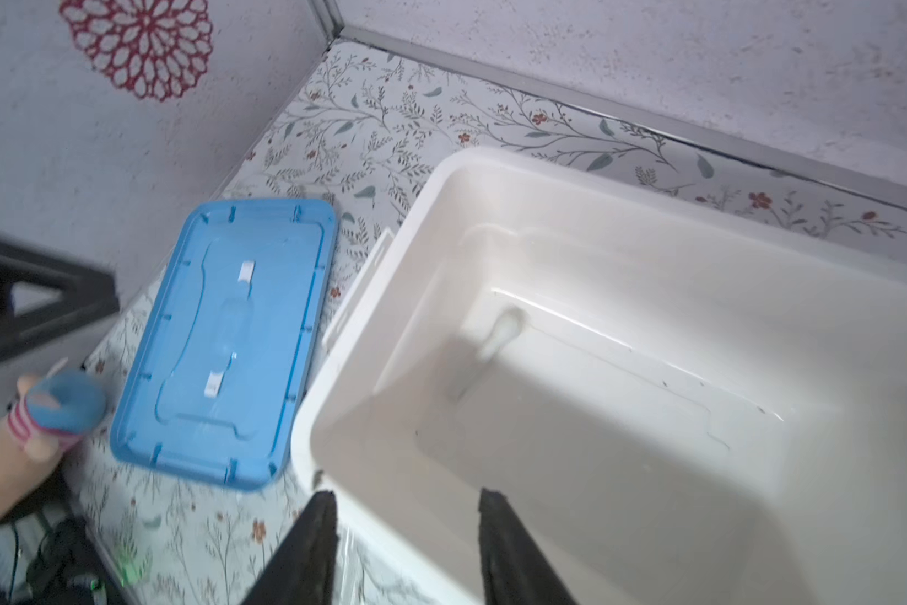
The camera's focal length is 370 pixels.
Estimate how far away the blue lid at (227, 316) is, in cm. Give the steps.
Physical span ≈ 33.9 cm
Opposite edges: (191, 479), (254, 200)
Span in the image = √((254 − 191)² + (479 − 200)²) = 286 px
Distance = focal length × physical span ÷ span in the image = 370 × 33.9 ÷ 286 = 43.9 cm
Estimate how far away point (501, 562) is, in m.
0.07
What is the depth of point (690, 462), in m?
0.31
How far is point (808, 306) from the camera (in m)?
0.20
